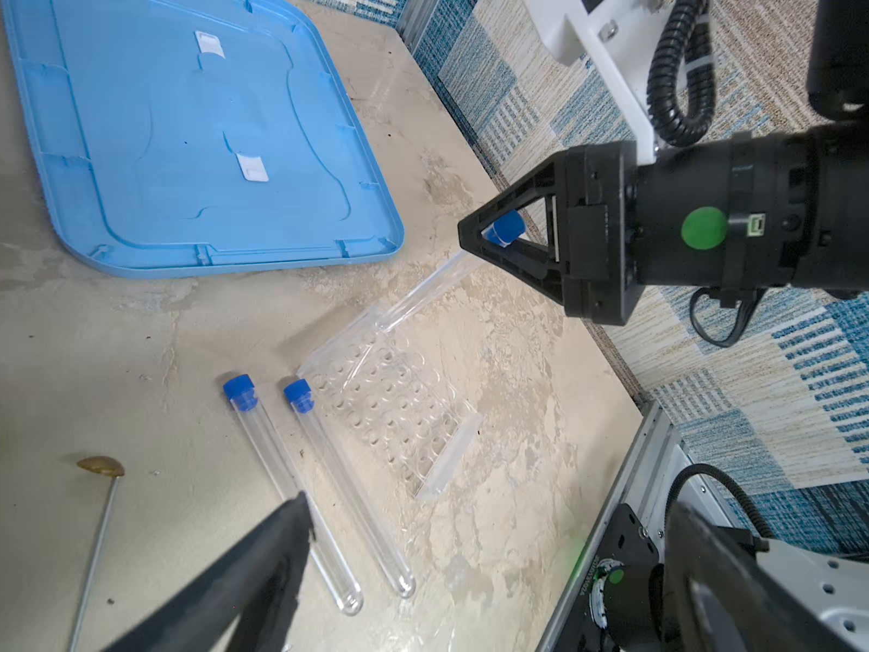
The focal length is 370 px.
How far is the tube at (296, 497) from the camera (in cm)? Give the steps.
Physical size: about 16.3 cm
Endpoints: (234, 378), (357, 613)
Size in pixels = sqrt((357 - 234)^2 + (613 - 378)^2) = 265 px
Depth = focal length * physical size / size in pixels = 370 * 16.3 / 265 = 22.8 cm
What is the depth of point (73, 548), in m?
0.178
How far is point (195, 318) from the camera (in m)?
0.252
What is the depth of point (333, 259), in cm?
32.6
